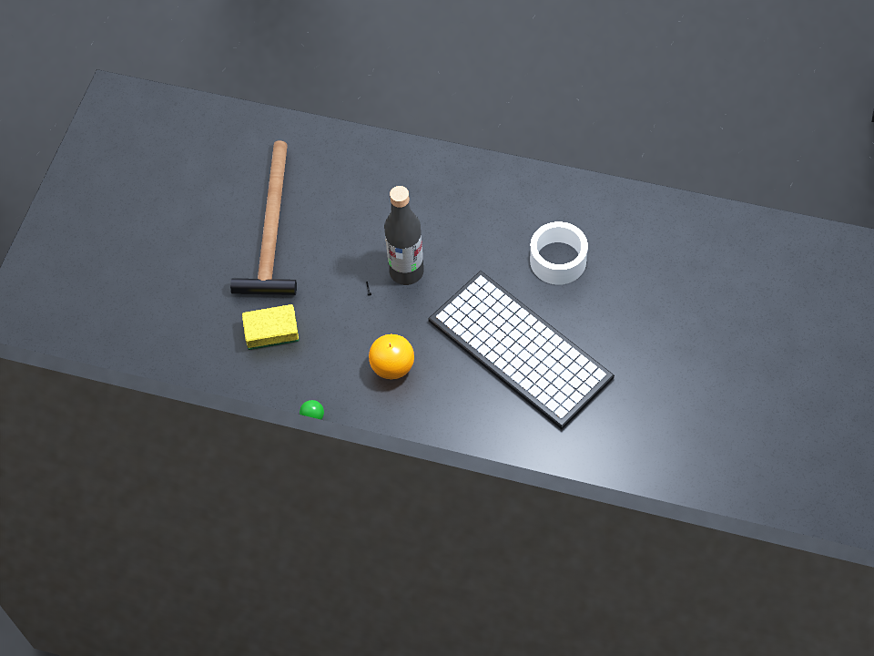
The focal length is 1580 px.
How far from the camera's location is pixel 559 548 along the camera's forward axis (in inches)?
81.82

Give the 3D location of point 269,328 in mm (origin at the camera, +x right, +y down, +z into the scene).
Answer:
(-281, 1, 2639)

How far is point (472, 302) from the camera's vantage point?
2.67m

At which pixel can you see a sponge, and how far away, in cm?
[270, 327], 264.0 cm

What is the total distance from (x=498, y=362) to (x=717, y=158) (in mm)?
1510

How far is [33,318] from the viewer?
270.3 cm

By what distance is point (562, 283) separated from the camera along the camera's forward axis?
2.70 metres

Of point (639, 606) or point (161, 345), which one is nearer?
point (639, 606)

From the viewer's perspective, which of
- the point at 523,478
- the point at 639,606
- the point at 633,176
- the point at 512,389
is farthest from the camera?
the point at 633,176

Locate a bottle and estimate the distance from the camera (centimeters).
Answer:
[403, 240], 259.1 centimeters

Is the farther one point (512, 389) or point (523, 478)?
point (512, 389)

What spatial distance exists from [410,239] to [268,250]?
11.09 inches

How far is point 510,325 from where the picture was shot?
2.64m

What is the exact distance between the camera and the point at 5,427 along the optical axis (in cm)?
225.8

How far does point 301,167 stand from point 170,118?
10.75 inches

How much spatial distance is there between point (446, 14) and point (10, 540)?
6.664 feet

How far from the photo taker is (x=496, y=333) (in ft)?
8.66

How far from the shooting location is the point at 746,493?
249.6cm

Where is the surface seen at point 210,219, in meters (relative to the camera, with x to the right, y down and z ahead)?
(-0.401, -0.193, 2.794)
